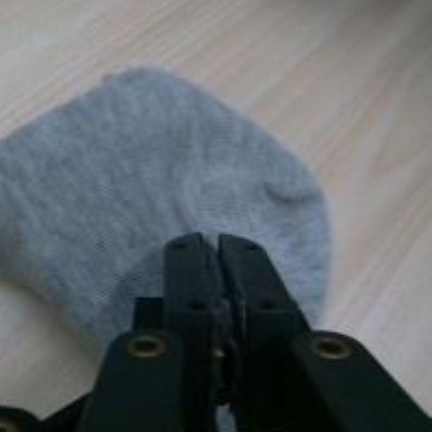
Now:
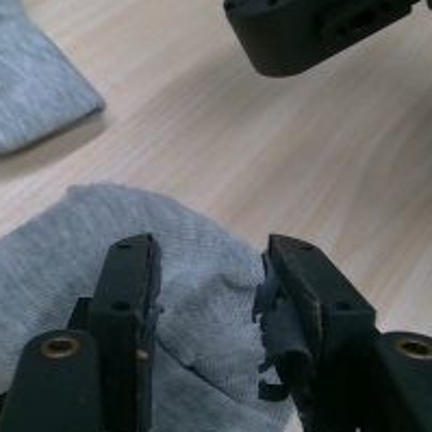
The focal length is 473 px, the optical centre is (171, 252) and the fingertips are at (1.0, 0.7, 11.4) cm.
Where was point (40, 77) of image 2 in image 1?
out of view
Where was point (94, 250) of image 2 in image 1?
[138, 138]
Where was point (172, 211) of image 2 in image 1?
[221, 110]
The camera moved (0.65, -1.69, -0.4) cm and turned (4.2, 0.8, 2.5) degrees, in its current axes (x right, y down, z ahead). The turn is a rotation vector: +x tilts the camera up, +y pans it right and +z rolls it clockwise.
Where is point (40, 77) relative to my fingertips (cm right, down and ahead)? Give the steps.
Same point in image 1: out of view, so can't triangulate
Depth ≈ 15.3 cm
Right of the camera = (x − centre x) × depth ÷ focal length = (40 − 171) × 15.3 ÷ 473 = -4.2 cm
Down from the camera = (y − centre y) × depth ÷ focal length = (77 − 252) × 15.3 ÷ 473 = -5.7 cm
From the fingertips = (right, down, depth) − fingertips = (-4.2, -5.7, 15.3) − (1.0, 0.7, 11.4) = (-5.2, -6.4, 3.9) cm
Between the fingers? no
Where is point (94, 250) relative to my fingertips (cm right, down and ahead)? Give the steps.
Same point in image 1: (138, 138)
Lens distortion: small
Without the rotation = (138, 138) rotated by (-4.2, -0.8, -2.5) degrees = (128, 176)
Shift in y = 176 − 250 = -74 px
Pixels from centre = 176 − 252 = -76 px
Depth = (focal length × move down − pixels from centre × move ahead) ÷ shift = (473 × (-1.69) − (-76) × (-0.4)) ÷ (-74) = (-799.37 − 30.4) ÷ (-74) = -829.77 ÷ (-74) = 11.2 cm
Right of the camera = (x − centre x) × depth ÷ focal length = (94 − 171) × 11.2 ÷ 473 = -1.8 cm
Down from the camera = (y − centre y) × depth ÷ focal length = (250 − 252) × 11.2 ÷ 473 = 0.0 cm
From the fingertips = (right, down, depth) − fingertips = (-1.8, 0.0, 11.2) − (1.0, 0.7, 11.4) = (-2.8, -0.7, -0.2) cm
Between the fingers? maybe
